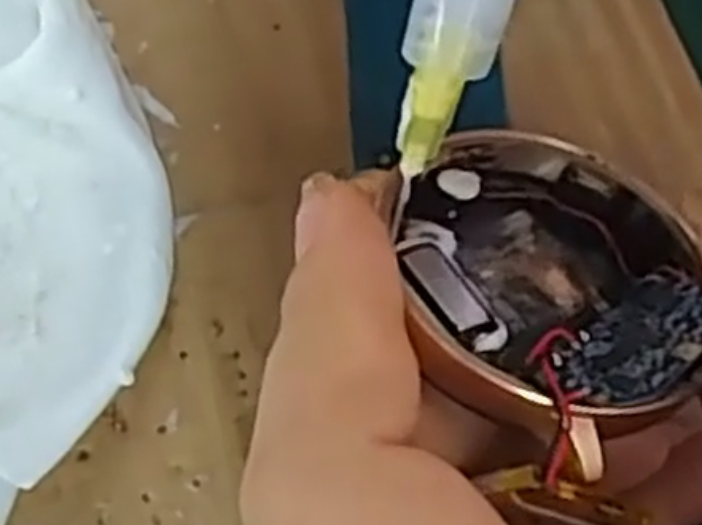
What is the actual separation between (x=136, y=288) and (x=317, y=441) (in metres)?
0.06

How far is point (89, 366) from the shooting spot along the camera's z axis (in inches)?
6.15

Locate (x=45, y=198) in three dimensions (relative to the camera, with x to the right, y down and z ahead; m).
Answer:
(-0.044, -0.009, 0.162)

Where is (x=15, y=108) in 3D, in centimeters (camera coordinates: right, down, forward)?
(-4.8, -2.2, 16.3)

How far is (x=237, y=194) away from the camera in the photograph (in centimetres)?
17.5

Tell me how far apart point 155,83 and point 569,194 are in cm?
6.4

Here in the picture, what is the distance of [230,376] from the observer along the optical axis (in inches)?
6.63

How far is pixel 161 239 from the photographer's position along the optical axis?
0.16 m

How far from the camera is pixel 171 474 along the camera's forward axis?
164mm

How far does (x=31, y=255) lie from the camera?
0.16 metres

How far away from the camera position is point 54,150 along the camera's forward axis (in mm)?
164

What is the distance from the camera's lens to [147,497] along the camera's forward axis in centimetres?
16.2

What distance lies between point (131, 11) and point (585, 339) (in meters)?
0.09

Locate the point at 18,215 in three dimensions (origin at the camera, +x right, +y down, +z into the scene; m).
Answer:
(-0.047, -0.007, 0.160)

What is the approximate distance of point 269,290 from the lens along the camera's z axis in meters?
0.17

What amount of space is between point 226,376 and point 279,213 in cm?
2.6
